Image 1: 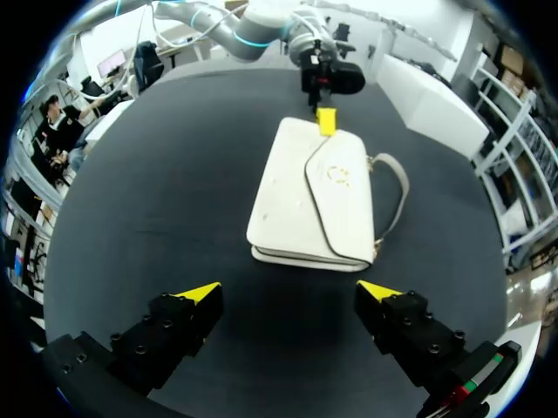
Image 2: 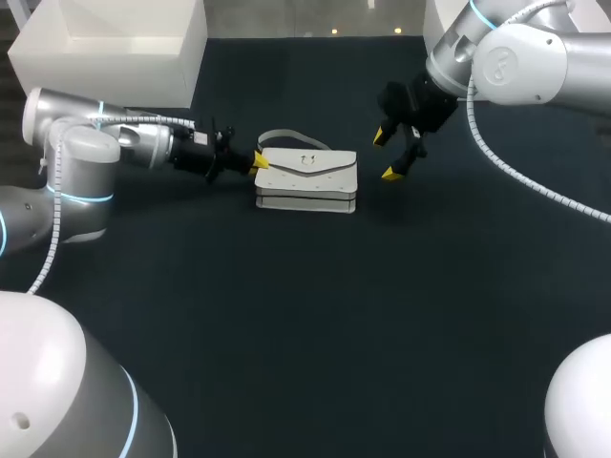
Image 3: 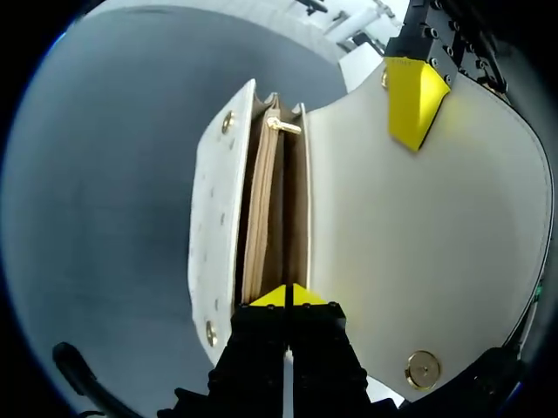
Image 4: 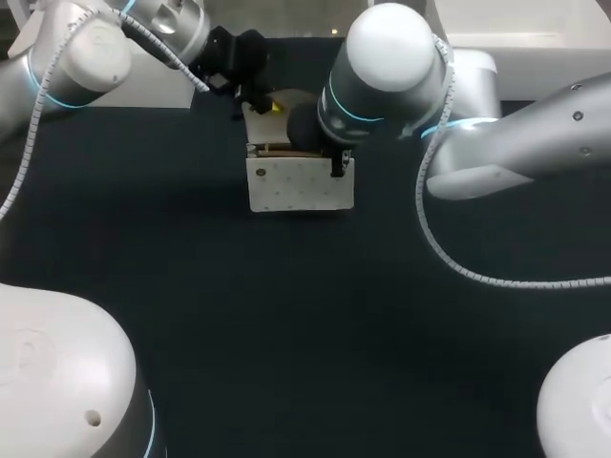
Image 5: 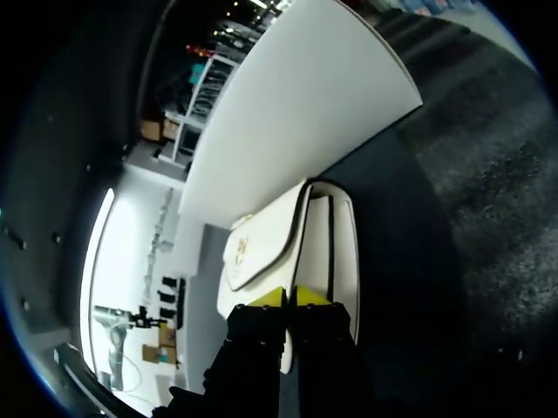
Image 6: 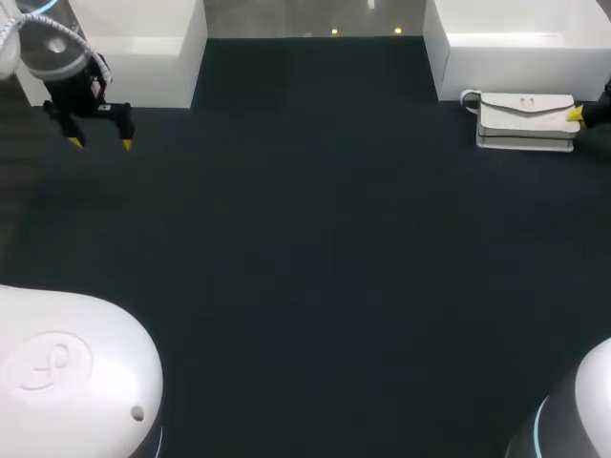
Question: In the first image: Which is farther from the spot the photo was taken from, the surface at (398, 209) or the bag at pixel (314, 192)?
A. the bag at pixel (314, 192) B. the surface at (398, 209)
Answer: B. the surface at (398, 209)

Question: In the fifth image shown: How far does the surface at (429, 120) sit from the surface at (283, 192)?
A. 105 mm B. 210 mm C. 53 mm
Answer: B. 210 mm

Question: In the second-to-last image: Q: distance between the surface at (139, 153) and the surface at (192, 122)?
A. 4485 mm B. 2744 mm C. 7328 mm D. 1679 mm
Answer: D. 1679 mm

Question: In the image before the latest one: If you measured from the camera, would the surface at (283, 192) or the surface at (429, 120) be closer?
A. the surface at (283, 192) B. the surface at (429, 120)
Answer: B. the surface at (429, 120)

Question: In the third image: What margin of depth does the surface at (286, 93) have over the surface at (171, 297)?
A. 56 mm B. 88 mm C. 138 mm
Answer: C. 138 mm

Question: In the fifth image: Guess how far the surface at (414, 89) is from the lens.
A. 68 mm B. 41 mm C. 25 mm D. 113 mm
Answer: D. 113 mm

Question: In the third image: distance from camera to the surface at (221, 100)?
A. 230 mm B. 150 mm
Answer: A. 230 mm

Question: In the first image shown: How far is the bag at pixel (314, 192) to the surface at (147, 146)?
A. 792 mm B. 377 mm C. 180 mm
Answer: B. 377 mm

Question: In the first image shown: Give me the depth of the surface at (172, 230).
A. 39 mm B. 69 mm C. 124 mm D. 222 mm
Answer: D. 222 mm

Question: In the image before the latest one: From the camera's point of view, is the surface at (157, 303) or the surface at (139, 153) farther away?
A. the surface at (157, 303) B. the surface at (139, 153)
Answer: B. the surface at (139, 153)

